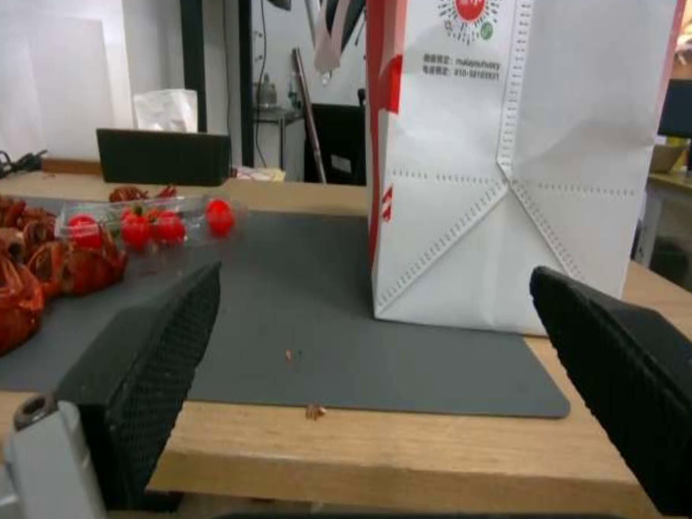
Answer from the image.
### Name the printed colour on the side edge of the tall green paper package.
The package is white; its edge is red.

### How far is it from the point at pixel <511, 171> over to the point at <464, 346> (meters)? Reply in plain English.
0.107 metres or so.

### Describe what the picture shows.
Between two black gripper fingers, a wooden table with a grey mat holds a tall white and red paper package, a clear tray of cherry tomatoes and a pile of reddish shellfish-like items.

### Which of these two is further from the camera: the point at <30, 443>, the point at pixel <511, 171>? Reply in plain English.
The point at pixel <511, 171> is further away.

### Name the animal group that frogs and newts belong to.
Amphibians

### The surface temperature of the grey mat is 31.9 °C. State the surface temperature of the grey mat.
The grey mat's surface temperature is 31.9 °C.

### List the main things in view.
White paper package, cherry tomatoes, clear tray, reddish crayfish-like items, grey mat, black box, wooden table, gripper fingers.

